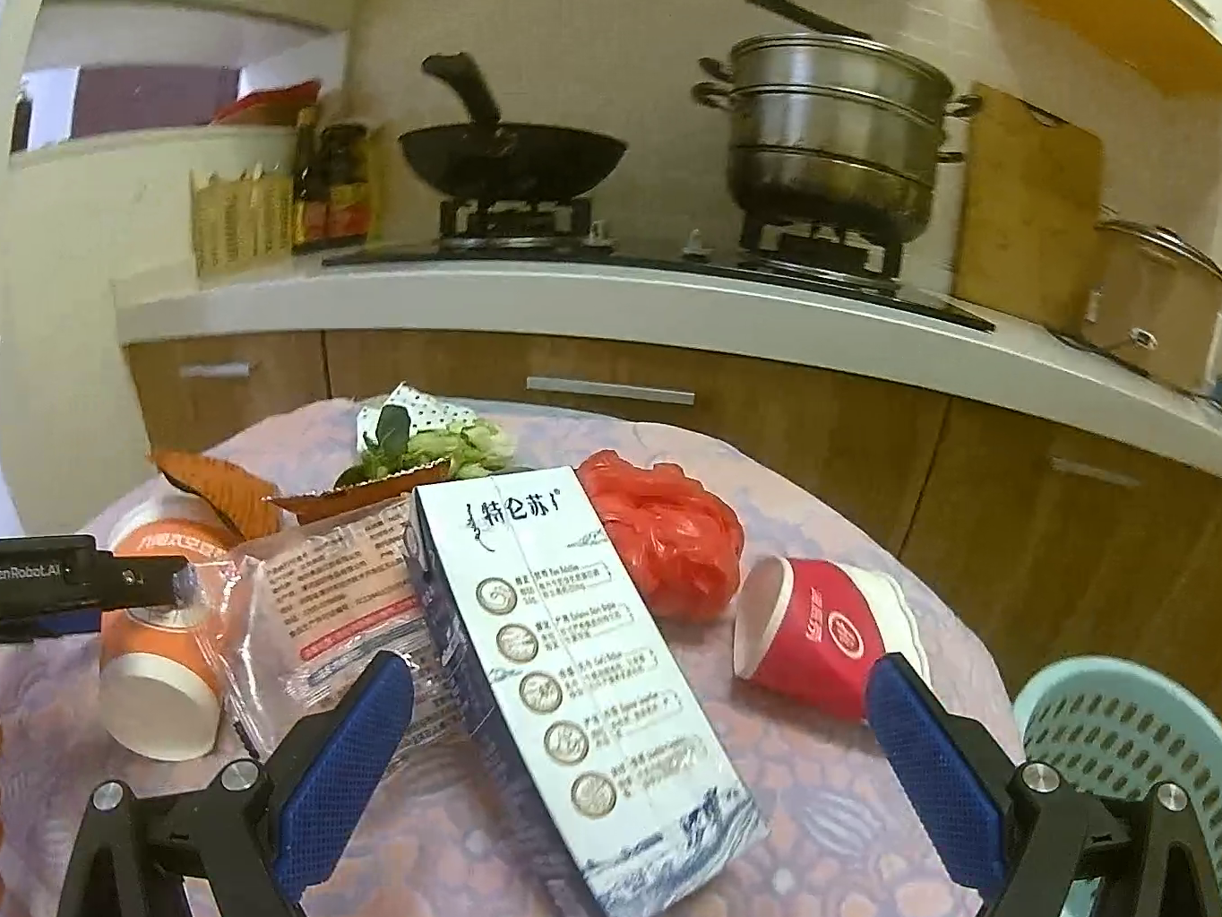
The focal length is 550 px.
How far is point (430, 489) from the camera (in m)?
0.148
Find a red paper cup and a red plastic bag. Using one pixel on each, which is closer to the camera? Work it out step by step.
Red paper cup: pixel (813, 624), depth ~ 18.8 cm
Red plastic bag: pixel (678, 539), depth ~ 21.7 cm
Comparison: 18.8 < 21.7
Closer to the camera: red paper cup
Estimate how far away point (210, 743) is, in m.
0.146
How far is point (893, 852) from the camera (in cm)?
15.0
